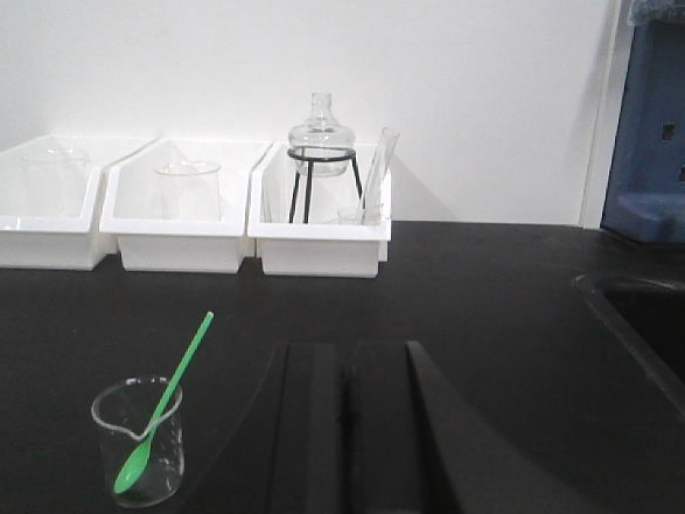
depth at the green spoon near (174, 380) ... 346 millimeters
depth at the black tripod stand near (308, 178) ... 637 millimeters
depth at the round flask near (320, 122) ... 652 millimeters
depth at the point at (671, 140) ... 770 millimeters
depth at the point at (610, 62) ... 753 millimeters
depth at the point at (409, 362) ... 107 millimeters
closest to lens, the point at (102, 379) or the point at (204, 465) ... the point at (204, 465)
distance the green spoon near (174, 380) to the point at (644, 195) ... 699 millimeters
